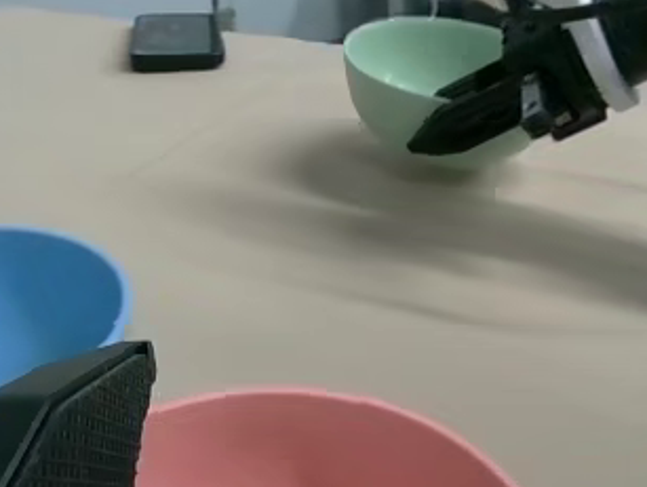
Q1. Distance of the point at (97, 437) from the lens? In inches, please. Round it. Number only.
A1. 3

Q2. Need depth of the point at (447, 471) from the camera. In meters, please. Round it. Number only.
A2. 0.22

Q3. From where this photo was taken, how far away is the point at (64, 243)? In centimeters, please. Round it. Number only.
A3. 31

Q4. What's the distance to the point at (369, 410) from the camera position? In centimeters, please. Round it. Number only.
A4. 23

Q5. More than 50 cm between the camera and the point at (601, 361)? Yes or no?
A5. No

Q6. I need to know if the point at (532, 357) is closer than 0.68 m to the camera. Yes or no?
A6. Yes

